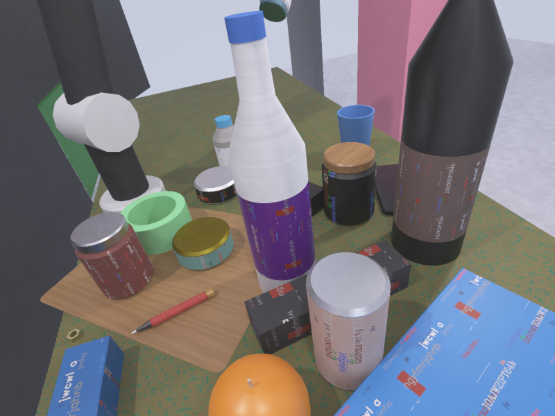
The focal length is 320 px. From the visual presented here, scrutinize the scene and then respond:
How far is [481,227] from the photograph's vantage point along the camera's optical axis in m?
0.453

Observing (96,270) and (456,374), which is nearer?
(456,374)

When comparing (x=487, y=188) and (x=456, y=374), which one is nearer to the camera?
(x=456, y=374)

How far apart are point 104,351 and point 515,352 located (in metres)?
0.386

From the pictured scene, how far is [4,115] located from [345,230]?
1.056m

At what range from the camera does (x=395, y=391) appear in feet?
0.879

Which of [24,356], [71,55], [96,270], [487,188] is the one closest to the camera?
[96,270]

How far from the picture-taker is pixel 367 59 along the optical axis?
146.8 centimetres

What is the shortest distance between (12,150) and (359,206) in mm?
1008

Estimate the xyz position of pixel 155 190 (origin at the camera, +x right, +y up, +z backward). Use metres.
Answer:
(-0.220, 0.032, -0.586)

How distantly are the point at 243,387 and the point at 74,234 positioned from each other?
0.288 metres

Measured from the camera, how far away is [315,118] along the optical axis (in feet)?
2.787

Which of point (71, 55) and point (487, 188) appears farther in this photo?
point (487, 188)

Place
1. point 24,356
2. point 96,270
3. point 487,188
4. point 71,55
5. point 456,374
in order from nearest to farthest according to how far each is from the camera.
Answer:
point 456,374 < point 96,270 < point 71,55 < point 24,356 < point 487,188

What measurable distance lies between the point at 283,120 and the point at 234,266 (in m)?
0.242

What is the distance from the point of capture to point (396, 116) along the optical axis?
1385 millimetres

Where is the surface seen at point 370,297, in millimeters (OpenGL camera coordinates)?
(69, -66, -241)

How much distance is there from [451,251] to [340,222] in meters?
0.152

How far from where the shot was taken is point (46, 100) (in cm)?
217.8

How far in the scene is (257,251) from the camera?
357mm

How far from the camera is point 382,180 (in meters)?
0.563

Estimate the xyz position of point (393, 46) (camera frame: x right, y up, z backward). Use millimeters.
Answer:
(454, 636, -1274)

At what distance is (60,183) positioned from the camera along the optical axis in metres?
1.167
